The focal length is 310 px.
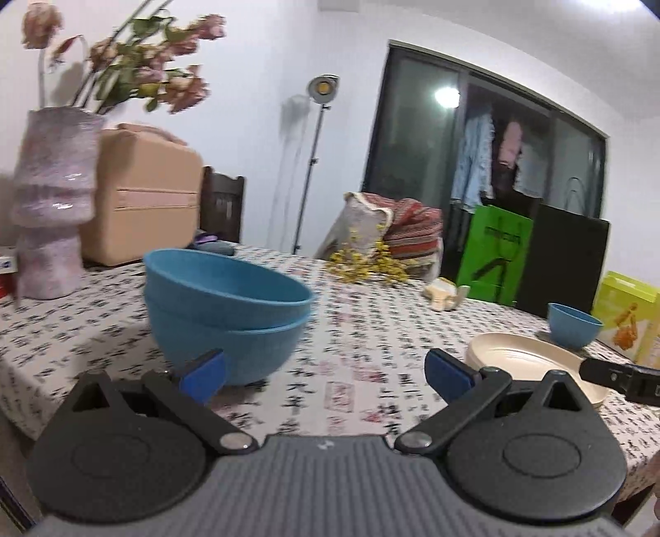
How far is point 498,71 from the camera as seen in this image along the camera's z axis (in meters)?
1.926

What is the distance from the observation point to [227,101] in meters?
1.057

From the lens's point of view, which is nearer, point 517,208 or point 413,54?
point 413,54

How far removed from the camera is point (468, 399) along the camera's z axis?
0.252ft

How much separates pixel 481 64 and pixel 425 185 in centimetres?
125.2

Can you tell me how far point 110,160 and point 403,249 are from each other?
1211mm

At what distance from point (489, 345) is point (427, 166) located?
2.162 m

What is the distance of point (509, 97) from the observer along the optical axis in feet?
7.243

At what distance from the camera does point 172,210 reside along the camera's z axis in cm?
58.3

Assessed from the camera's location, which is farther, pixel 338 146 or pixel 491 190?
pixel 491 190

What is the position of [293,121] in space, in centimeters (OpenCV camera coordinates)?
(-23.8, -106.4, 194.8)

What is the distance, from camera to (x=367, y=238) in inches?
49.66

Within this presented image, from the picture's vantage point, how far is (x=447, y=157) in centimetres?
220.5

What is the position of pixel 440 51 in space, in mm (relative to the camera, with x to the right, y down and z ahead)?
(933, -1841, 1934)

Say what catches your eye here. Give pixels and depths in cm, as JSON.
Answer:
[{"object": "stacked blue bowls", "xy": [227, 314], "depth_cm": 18.8}, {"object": "lone blue bowl", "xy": [573, 324], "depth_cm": 48.5}]

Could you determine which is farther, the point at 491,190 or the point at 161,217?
the point at 491,190

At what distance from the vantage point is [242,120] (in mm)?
1257

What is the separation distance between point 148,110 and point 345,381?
446 millimetres
